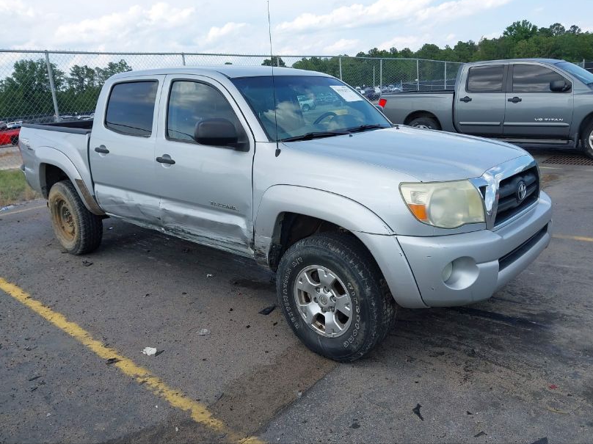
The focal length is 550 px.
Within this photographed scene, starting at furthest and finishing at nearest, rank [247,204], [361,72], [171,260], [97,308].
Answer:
[361,72]
[171,260]
[97,308]
[247,204]

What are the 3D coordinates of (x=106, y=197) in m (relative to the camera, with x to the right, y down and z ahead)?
(-1.80, -0.23, 5.19)

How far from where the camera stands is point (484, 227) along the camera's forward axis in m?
3.20

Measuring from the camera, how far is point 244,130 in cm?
389

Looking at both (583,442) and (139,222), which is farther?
(139,222)

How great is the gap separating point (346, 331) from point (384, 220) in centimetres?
76

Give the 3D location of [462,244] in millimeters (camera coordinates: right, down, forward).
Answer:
(935, 124, 3074)

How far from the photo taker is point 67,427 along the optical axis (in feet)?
9.85

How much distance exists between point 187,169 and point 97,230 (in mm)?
2103

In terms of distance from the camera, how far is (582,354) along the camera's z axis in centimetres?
344

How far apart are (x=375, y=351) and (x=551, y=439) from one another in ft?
4.00

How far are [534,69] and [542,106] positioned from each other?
77 cm

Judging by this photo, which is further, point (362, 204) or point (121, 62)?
point (121, 62)

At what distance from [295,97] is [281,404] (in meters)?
2.33

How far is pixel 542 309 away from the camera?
4.11 meters

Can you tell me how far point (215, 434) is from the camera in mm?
2873

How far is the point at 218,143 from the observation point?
377 cm

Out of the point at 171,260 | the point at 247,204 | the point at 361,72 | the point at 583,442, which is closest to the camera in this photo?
the point at 583,442

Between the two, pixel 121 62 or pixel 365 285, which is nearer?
pixel 365 285

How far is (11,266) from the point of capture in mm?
5770

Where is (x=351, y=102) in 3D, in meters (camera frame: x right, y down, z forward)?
(0.47, -1.03, 4.69)

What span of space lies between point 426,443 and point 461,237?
1127 millimetres

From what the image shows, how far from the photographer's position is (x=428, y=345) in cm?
370
